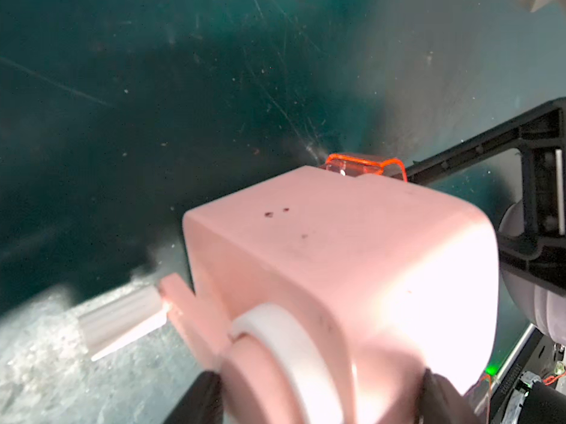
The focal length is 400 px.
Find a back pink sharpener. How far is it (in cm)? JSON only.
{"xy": [346, 274], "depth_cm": 8.5}
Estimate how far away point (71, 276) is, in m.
0.11
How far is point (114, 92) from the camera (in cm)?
11.2
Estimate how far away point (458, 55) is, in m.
0.23
